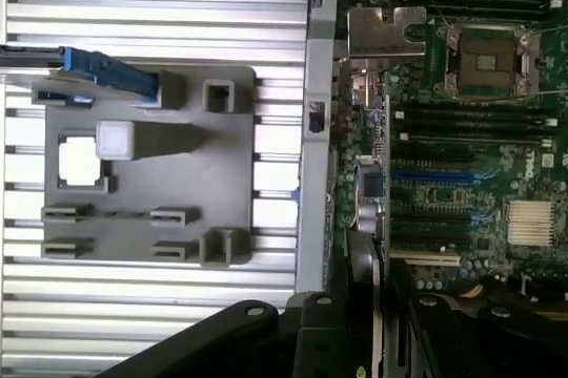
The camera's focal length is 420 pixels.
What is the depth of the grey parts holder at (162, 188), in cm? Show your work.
True span ≈ 21.5 cm
Edge pixels: (46, 160), (251, 167)
Span in pixels = √((251 − 46)² + (167 − 160)²) = 205 px
Distance from the camera = focal length × true span / span in pixels = 420 × 21.5 / 205 = 44.0 cm
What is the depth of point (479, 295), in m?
0.378
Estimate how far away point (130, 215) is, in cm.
42.1
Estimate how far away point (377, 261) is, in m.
0.136
